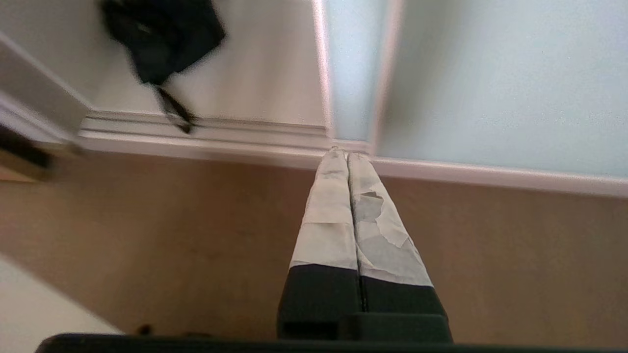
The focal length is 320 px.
Give me the direct distance from the sliding wardrobe door at pixel (491, 73) to the spot at pixel (500, 281). (in centimetres) About 56.4 centimetres.
What's the distance to the sliding wardrobe door at pixel (491, 73) from the camera position? (in centimetres) About 51.5 centimetres.
In this photo, does the spot at pixel (207, 63) lie less than 200 centimetres from the point the shot was taken from? Yes.
Between the spot at pixel (93, 167) and the spot at pixel (207, 63), what's the distance? (in centimetres) About 49.1 centimetres.
Depth-wise, how much farther is the spot at pixel (262, 21) than the spot at pixel (541, 338)? (in centimetres) About 31.3 centimetres.
how far apart the spot at pixel (176, 238) and the spot at pixel (308, 160)
(in centimetres) About 43.6 centimetres.
Can you tell me whether the spot at pixel (93, 167) or the spot at pixel (500, 281) is closer to the camera? The spot at pixel (500, 281).
From the camera, how far is the spot at pixel (176, 238)? (in centimetres) About 89.6 centimetres.
